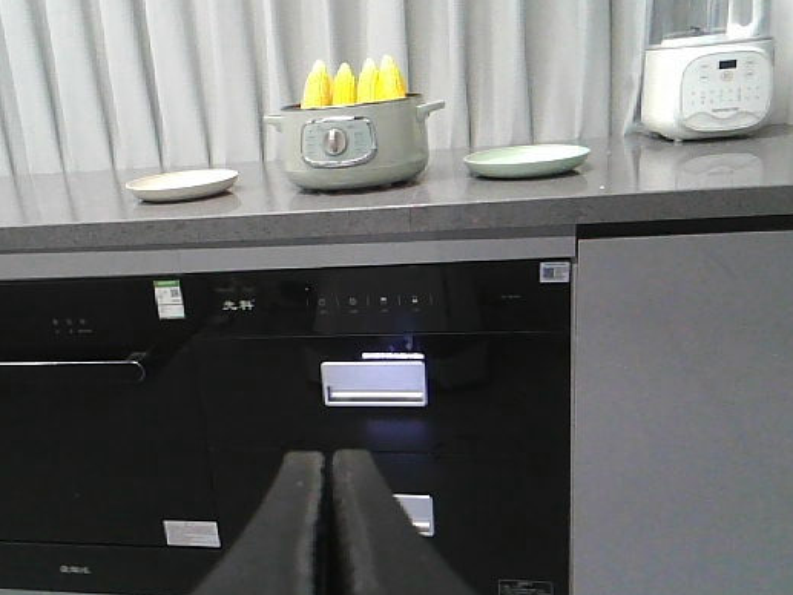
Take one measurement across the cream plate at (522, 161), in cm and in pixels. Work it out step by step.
Real span ~ 18.7 cm
Endpoints: (465, 161), (582, 161)
Apparent span = 582 - 465 = 117 px
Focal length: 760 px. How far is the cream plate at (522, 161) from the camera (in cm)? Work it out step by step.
Depth = focal length * real span / apparent span = 760 * 18.7 / 117 = 121.5 cm
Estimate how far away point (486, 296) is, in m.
1.115
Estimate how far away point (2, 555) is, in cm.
148.7
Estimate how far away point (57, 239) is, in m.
1.221
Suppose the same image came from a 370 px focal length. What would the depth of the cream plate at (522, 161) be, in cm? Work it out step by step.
Depth = focal length * real span / apparent span = 370 * 18.7 / 117 = 59.1 cm
